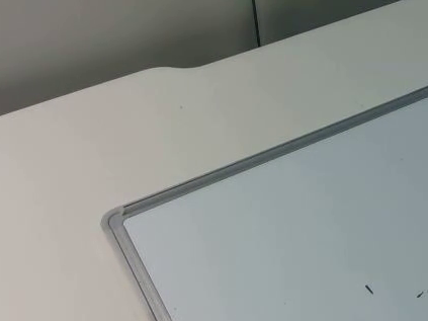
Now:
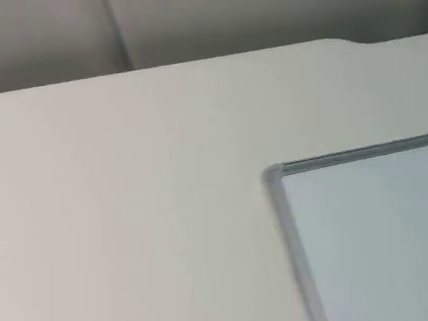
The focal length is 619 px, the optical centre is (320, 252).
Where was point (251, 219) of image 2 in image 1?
[96, 270]
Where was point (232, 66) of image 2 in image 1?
[50, 112]
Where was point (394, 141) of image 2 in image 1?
[232, 163]
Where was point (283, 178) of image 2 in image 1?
[126, 221]
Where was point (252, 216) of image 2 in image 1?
[97, 266]
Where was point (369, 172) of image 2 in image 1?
[213, 199]
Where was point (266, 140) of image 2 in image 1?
[100, 184]
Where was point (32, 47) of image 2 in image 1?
out of view
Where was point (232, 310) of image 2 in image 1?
out of view
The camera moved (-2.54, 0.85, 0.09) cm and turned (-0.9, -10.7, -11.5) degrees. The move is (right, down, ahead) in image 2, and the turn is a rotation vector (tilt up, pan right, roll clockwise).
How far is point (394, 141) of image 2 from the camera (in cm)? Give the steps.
Same point in image 1: (232, 163)
Lens distortion: small
Without the rotation = (232, 163) rotated by (0.9, 10.7, 11.5) degrees = (368, 150)
Parallax in x = 368 − 394 = -26 px
Pixels from centre = 368 − 320 = 48 px
Depth = (focal length × move right − pixels from centre × move ahead) / parallax = (619 × (-2.54) − 48 × 0.09) / (-26) = (-1572.26 − 4.32) / (-26) = -1576.58 / (-26) = 60.6 cm
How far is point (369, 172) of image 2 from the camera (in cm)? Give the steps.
Same point in image 1: (213, 199)
Lens distortion: small
Without the rotation = (213, 199) rotated by (0.9, 10.7, 11.5) degrees = (342, 181)
Parallax in x = 342 − 369 = -27 px
Pixels from centre = 342 − 320 = 22 px
Depth = (focal length × move right − pixels from centre × move ahead) / parallax = (619 × (-2.54) − 22 × 0.09) / (-27) = (-1572.26 − 1.98) / (-27) = -1574.24 / (-27) = 58.3 cm
